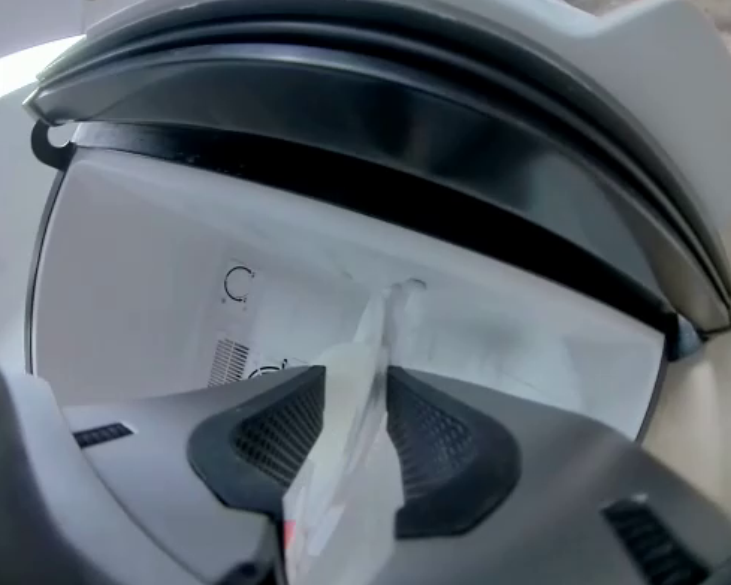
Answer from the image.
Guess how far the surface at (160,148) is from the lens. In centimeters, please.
Approximately 7 centimeters.

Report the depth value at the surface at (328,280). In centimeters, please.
28 centimeters from the camera.

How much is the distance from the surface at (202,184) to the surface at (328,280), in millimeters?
approx 211 millimeters

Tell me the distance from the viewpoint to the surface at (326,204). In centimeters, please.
Looks like 8 centimeters.

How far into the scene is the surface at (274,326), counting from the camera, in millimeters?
Estimated at 282 millimeters.

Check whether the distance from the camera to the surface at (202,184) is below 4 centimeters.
No

